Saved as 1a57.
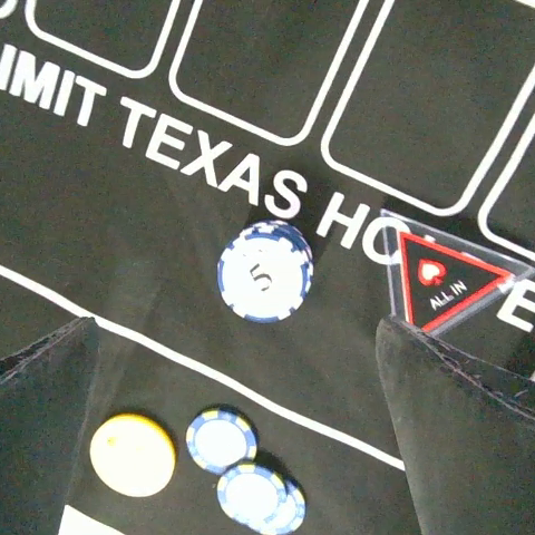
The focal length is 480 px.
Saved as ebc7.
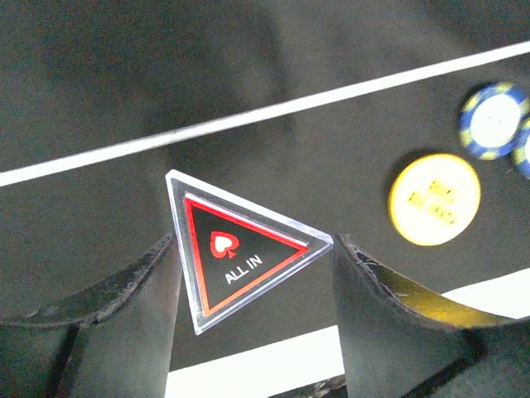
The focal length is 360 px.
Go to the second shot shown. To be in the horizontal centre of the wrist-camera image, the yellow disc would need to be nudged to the left.
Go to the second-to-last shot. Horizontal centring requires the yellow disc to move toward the right.
